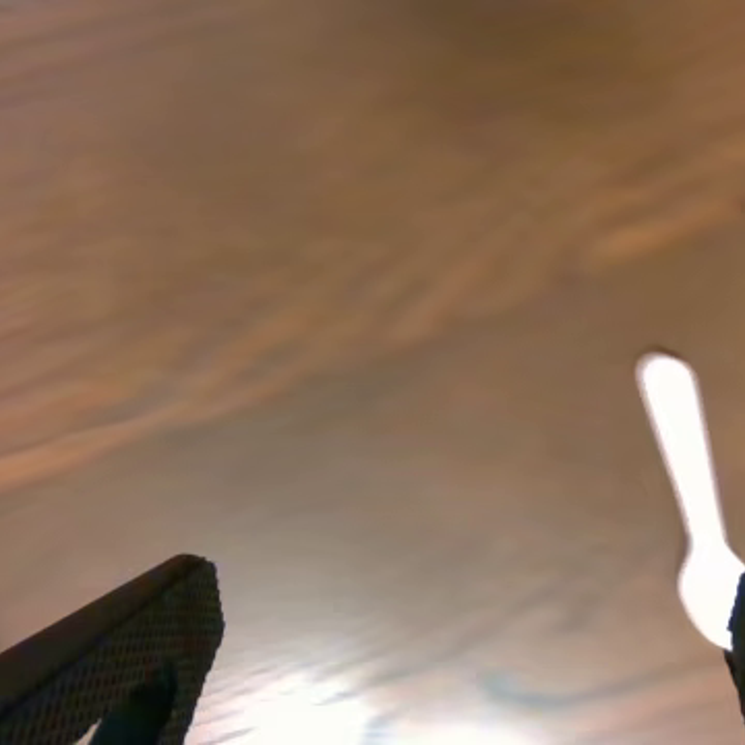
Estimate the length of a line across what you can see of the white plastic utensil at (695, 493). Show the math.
Real size ≈ 16.4 cm
Edges: (669, 356), (726, 649)
Apparent size = √((726 - 669)² + (649 - 356)²) = 298 px
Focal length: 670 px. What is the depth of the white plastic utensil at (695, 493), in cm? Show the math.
Distance = focal length × real size / apparent size = 670 × 16.4 / 298 = 36.9 cm
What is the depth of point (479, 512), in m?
0.361
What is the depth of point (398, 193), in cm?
36.2
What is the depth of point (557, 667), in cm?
36.2
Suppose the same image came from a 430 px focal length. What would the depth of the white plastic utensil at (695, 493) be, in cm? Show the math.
Distance = focal length × real size / apparent size = 430 × 16.4 / 298 = 23.7 cm
